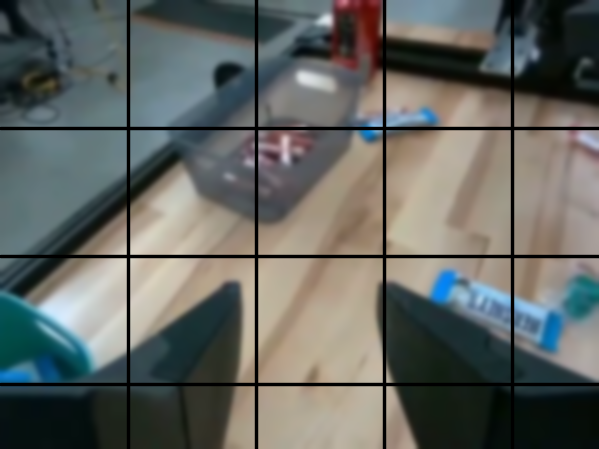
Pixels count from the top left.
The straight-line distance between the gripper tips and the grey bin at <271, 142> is 40 centimetres.
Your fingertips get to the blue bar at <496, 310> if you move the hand 16 centimetres to the right, 11 centimetres down and 18 centimetres forward.
